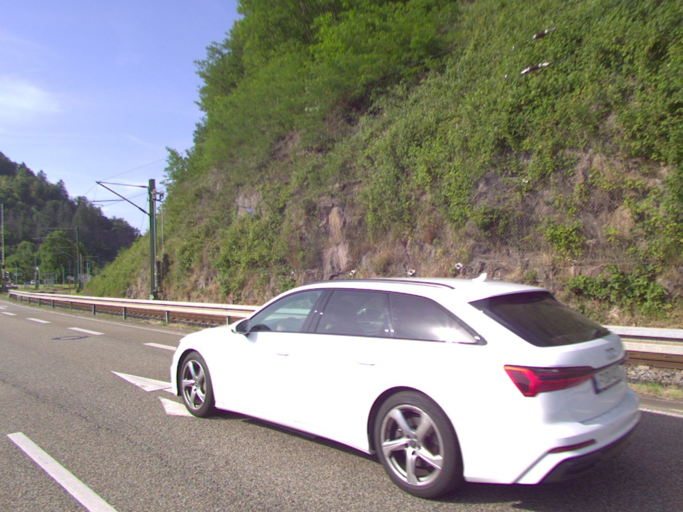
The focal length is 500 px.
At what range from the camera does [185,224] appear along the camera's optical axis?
118 ft

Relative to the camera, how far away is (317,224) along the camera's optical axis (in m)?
20.9

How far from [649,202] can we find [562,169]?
8.65 feet

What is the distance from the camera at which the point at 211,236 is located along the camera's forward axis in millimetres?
28126

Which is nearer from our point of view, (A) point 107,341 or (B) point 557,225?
(A) point 107,341

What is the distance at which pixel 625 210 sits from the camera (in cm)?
1324

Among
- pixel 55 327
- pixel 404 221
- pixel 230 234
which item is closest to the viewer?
pixel 55 327

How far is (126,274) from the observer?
39343mm

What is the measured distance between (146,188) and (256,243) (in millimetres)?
11230

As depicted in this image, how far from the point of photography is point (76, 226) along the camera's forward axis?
5683cm

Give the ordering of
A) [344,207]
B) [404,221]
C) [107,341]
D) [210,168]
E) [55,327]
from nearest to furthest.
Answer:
1. [107,341]
2. [55,327]
3. [404,221]
4. [344,207]
5. [210,168]

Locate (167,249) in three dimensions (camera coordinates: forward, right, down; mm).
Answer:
(32542, -11289, -427)

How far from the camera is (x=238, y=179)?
90.6 feet

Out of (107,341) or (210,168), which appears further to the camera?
(210,168)

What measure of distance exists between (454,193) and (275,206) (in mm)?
10178

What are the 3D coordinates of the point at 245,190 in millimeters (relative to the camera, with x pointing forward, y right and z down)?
(26587, -5041, -3400)

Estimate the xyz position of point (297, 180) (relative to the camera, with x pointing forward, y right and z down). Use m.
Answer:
(23.01, -2.00, -3.39)

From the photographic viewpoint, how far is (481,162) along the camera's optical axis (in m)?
15.9

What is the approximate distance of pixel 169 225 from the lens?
36.4 m

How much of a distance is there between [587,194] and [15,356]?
14090 mm

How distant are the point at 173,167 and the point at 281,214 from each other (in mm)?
30996

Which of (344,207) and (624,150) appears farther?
(344,207)

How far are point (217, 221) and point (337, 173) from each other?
9.74m
